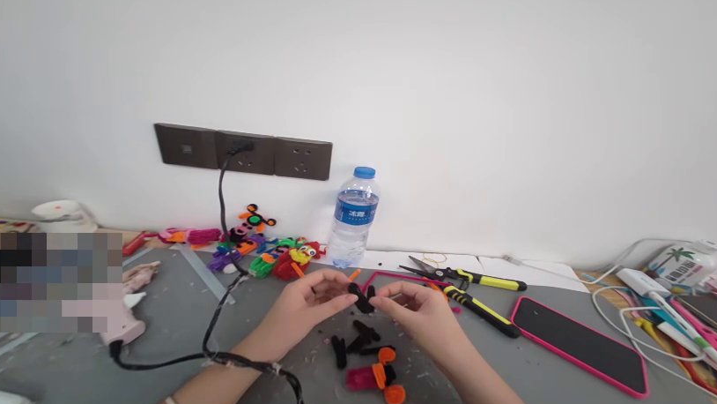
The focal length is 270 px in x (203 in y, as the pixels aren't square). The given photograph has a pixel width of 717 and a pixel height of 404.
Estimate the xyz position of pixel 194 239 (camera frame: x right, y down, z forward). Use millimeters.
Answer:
(-272, 77, 490)

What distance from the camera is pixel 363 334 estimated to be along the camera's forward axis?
1.242 ft

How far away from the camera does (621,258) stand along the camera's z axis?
0.537 meters

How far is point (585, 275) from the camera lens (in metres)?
0.531

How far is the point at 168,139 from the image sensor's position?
40.0 centimetres

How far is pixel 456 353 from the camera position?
0.948ft

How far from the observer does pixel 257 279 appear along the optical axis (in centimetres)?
45.3

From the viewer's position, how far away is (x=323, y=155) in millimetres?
407

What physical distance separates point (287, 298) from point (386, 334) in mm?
145

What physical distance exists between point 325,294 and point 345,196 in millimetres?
173

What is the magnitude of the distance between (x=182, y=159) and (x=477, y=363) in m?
0.495

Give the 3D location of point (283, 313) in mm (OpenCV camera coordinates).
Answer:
(-80, 156, 332)

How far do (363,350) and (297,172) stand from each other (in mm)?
315

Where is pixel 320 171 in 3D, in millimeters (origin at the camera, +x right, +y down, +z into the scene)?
(-59, -65, 427)

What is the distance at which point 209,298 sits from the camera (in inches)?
16.61

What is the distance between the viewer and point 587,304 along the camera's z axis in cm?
46.4

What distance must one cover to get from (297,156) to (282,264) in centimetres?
21.7
